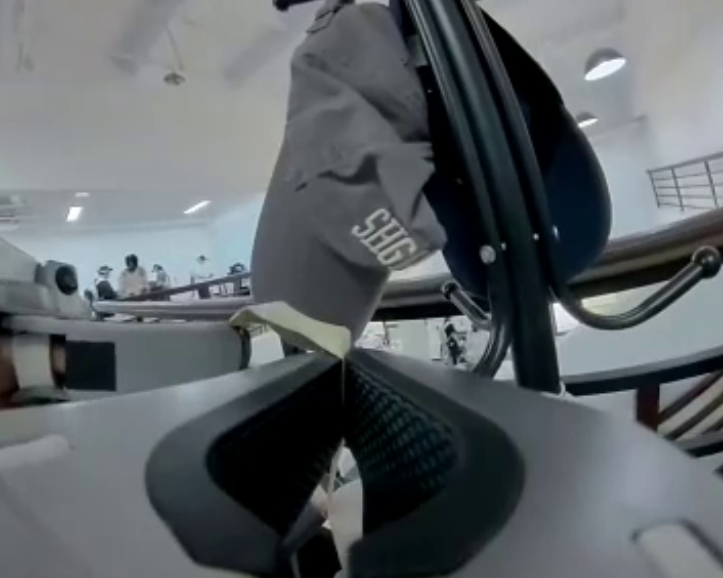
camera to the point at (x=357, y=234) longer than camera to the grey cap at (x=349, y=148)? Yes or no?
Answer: Yes.
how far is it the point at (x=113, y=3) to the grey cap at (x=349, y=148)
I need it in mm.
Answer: About 3473 mm apart.
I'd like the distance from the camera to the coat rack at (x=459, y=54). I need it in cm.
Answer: Around 16.2 cm.
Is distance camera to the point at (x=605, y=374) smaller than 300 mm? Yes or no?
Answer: No.
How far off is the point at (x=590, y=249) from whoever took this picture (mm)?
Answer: Its depth is about 195 mm.
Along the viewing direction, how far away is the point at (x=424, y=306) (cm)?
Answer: Its depth is about 61.5 cm.
